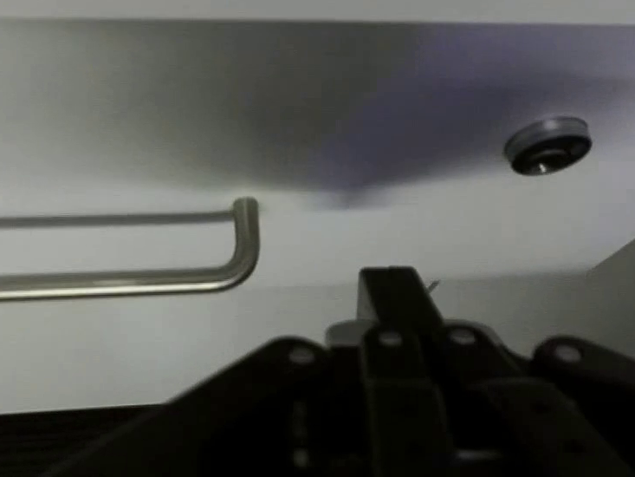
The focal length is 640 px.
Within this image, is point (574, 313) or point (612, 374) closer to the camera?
point (612, 374)

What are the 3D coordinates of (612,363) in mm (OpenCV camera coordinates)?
(54, 23, 121)

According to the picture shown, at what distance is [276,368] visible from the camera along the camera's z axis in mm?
115

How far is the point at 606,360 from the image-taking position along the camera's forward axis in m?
0.122

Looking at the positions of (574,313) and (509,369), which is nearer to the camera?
(509,369)

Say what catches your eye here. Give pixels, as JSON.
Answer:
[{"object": "handle", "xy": [57, 286]}, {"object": "round lock", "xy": [547, 146]}]

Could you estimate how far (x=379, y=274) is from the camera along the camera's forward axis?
0.533 ft

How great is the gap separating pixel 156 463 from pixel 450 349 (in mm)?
62

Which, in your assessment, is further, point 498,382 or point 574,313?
point 574,313

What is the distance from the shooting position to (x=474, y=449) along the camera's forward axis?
10.3 centimetres

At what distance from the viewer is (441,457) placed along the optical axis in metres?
0.088

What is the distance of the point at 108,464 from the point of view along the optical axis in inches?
3.51

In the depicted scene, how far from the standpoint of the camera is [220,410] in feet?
0.335

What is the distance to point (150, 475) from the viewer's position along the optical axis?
0.087 metres

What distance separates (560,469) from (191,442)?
0.169ft

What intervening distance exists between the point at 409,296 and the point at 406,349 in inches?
1.08

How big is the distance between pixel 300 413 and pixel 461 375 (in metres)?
0.030

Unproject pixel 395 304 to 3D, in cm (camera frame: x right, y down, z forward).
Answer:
(1.7, 1.5, 14.6)
